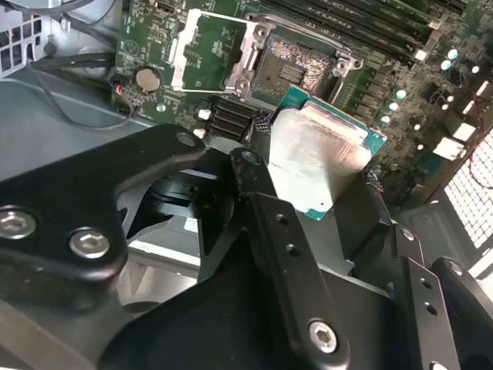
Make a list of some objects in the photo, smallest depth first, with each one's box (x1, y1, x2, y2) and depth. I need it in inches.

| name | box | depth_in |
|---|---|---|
| black cable | [54, 14, 116, 49] | 11.7 |
| black cable | [31, 52, 115, 68] | 12.2 |
| black cable | [34, 67, 111, 97] | 12.9 |

